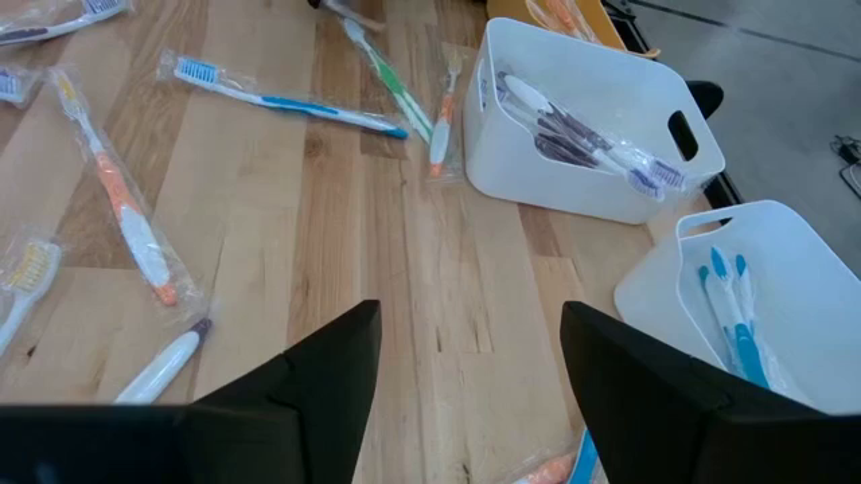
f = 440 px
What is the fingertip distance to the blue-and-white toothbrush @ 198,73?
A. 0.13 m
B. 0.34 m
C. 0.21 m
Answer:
B
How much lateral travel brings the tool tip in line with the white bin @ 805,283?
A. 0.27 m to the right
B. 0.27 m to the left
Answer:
A
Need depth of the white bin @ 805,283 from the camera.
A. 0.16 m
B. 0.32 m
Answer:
B
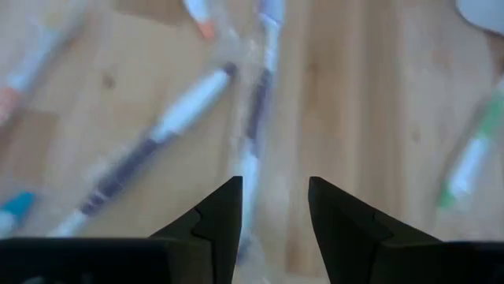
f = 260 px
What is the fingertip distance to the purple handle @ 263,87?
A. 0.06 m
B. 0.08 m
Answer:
B
